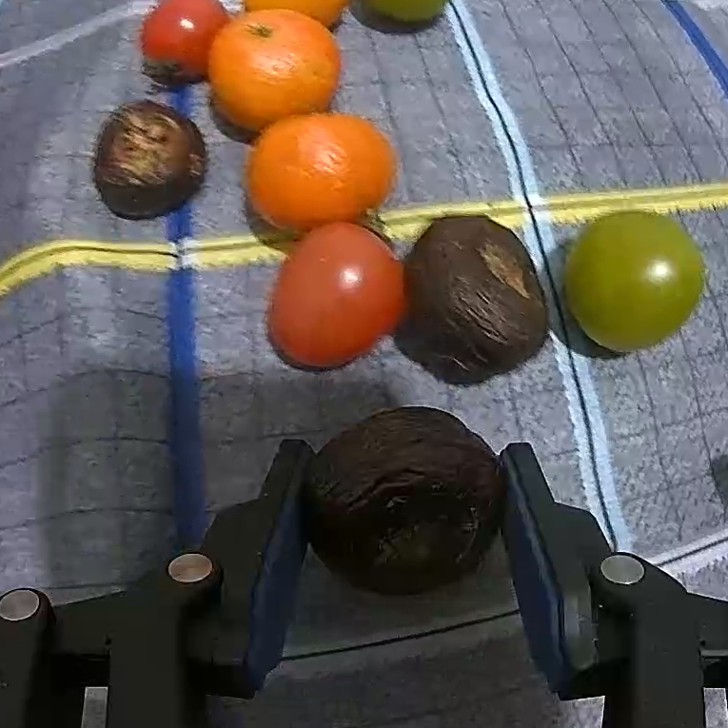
- The small red tomato at <340, 289>: how wide, in centimeters? Roughly is fine. Use a full sentence.
- The physical width of the small red tomato at <340, 289> comes out to 3 centimeters.
- Give me the depth of the big dark fruit at <403, 495>. I need it in centimeters. Roughly is fine. Use a full sentence.
- The big dark fruit at <403, 495> has a depth from the camera of 10 centimeters.
